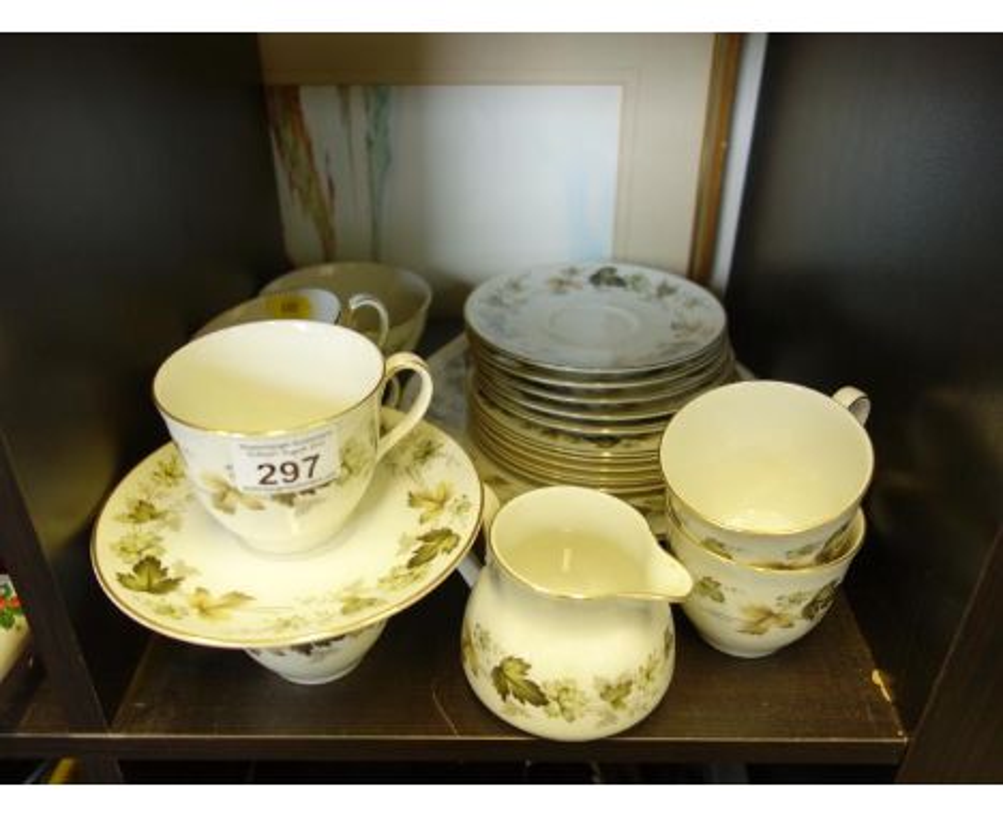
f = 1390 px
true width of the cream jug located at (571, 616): 7.7 cm
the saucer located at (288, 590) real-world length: 14.6 cm
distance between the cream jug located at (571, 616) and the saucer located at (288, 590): 10.8 cm
